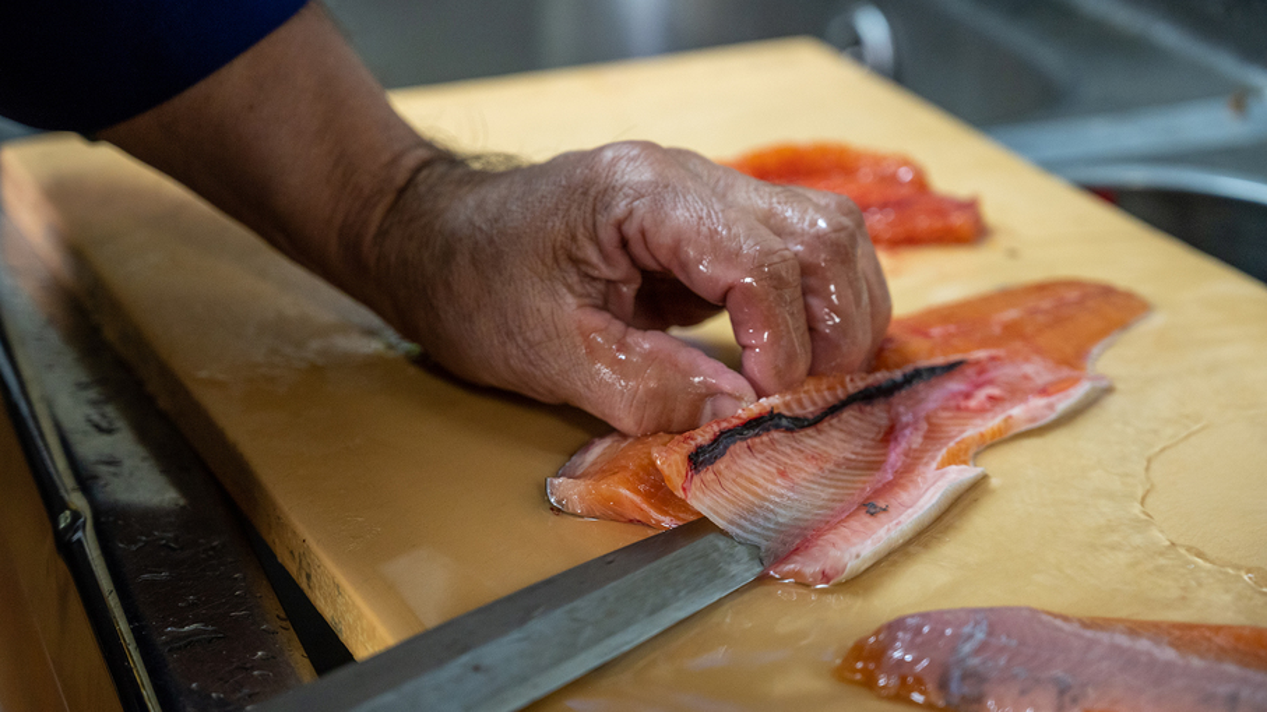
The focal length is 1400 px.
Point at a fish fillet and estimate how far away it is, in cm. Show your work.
Pixel: (870, 436)
Edges: (569, 511), (1143, 310)
Size in the image = √((1143 − 569)² + (511 − 310)²) = 608 px
Physical size ≈ 19.5 cm
Distance = focal length × physical size / size in the image = 1400 × 19.5 / 608 = 44.9 cm
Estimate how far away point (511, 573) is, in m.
0.41
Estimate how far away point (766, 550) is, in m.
0.41
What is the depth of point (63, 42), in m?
0.42
